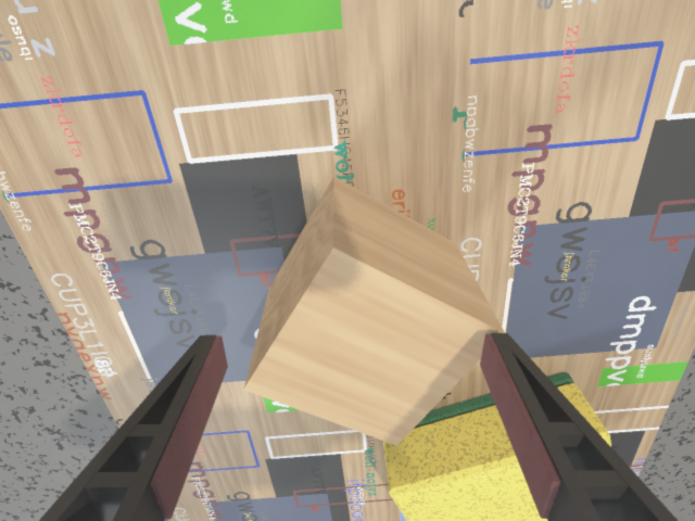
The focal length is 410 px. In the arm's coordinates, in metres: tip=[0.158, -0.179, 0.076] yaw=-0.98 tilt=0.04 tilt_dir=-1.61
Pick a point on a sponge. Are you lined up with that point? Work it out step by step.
Sponge: pixel (467, 462)
Where the gripper would land: (352, 344)
Error right in the picture ≈ 0.049 m
Error up in the picture ≈ -0.086 m
Picture right, in the arm's axes = (cos(yaw), sin(yaw)) = (cos(-0.98), sin(-0.98)) = (0.557, -0.830)
Picture up, in the arm's axes = (-sin(yaw), cos(yaw)) = (0.830, 0.557)
Move = error right × picture right + error up × picture up = 0.049 × (0.557, -0.830) + (-0.086) × (0.830, 0.557) = (-0.044, -0.089) m
Target = tip + move = (0.158, -0.179) + (-0.044, -0.089) = (0.114, -0.268) m
Distance to move = √((-0.044)² + (-0.089)²) = 0.099 m
Lined up (within 0.02 m)? 0.099 ≥ 0.02, so no
